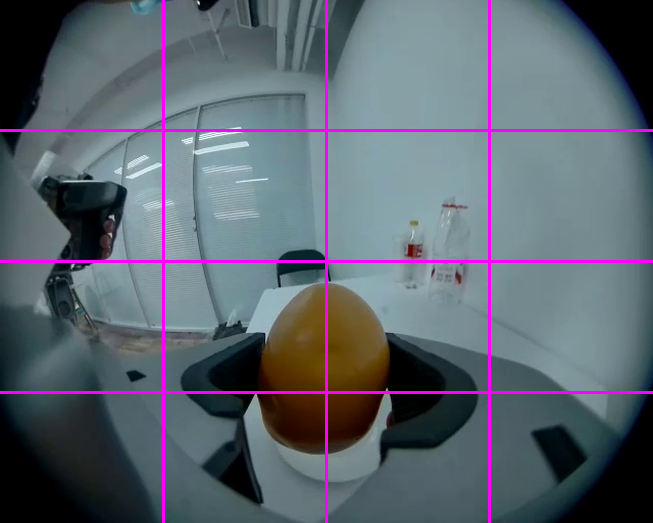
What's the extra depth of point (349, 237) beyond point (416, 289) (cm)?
74
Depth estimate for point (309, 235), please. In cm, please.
149
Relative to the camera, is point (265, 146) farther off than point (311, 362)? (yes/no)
yes
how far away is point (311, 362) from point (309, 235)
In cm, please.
147
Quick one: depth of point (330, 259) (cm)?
153
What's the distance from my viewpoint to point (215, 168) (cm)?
118
